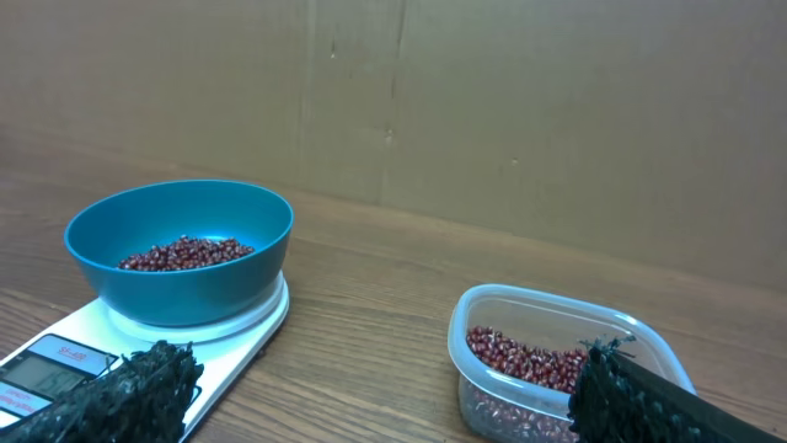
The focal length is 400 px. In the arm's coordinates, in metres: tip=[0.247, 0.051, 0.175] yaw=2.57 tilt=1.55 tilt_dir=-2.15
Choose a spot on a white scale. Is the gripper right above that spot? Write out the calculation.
White scale: pixel (58, 361)
Spot straight below the gripper: below the picture
Gap right in the picture ~ -0.221 m
Gap up in the picture ~ 0.141 m
Picture right, in the arm's axes = (cos(yaw), sin(yaw)) = (cos(2.57), sin(2.57)) = (-0.841, 0.541)
Picture up, in the arm's axes = (-sin(yaw), cos(yaw)) = (-0.541, -0.841)
Move = gap right * picture right + gap up * picture up = -0.221 * (-0.841, 0.541) + 0.141 * (-0.541, -0.841) = (0.110, -0.238) m
Goal = tip + move = (0.247, 0.051) + (0.110, -0.238) = (0.357, -0.187) m
Distance to move = sqrt(0.110**2 + (-0.238)**2) = 0.262 m
Lined up (within 0.02 m)? 0.262 >= 0.02, so no
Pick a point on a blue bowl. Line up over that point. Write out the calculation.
Blue bowl: pixel (217, 209)
Spot straight below the gripper: below the picture
Gap right in the picture ~ -0.165 m
Gap up in the picture ~ 0.298 m
Picture right, in the arm's axes = (cos(yaw), sin(yaw)) = (cos(2.57), sin(2.57)) = (-0.841, 0.541)
Picture up, in the arm's axes = (-sin(yaw), cos(yaw)) = (-0.541, -0.841)
Move = gap right * picture right + gap up * picture up = -0.165 * (-0.841, 0.541) + 0.298 * (-0.541, -0.841) = (-0.022, -0.340) m
Goal = tip + move = (0.247, 0.051) + (-0.022, -0.340) = (0.225, -0.289) m
Distance to move = sqrt((-0.022)**2 + (-0.340)**2) = 0.341 m
Lined up to begin with (within 0.02 m)? 0.341 >= 0.02, so no
